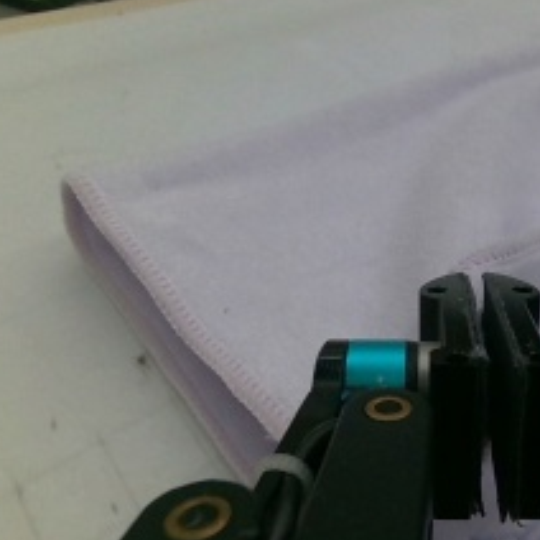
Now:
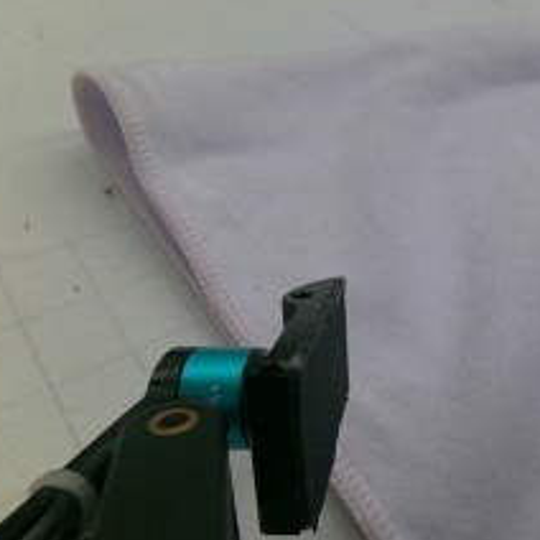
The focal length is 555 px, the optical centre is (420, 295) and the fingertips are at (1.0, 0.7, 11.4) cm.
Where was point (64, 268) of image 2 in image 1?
[99, 479]
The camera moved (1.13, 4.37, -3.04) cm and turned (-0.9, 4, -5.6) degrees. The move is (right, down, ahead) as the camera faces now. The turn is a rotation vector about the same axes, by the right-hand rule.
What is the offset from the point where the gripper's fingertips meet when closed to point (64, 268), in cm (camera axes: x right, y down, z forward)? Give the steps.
In image 1: (99, 479)
Lens distortion: small
Without the rotation = (99, 479) rotated by (0.9, -4, 5.6) degrees = (30, 442)
Disparity in y = 442 − 268 = 174 px
Pixels from centre = 442 − 295 = 147 px
Depth = (focal length × move down − pixels from centre × move ahead) ÷ disparity = (555 × 4.37 − 147 × (-3.04)) ÷ 174 = (2425.35 − (-446.88)) ÷ 174 = 2872.23 ÷ 174 = 16.5 cm
Right of the camera ≈ -10.7 cm
Down from the camera ≈ -0.8 cm
From the fingertips = (right, down, depth) − fingertips = (-10.7, -0.8, 16.5) − (1.0, 0.7, 11.4) = (-11.7, -1.5, 5.1) cm
Would closing now pinch that exact spot? no
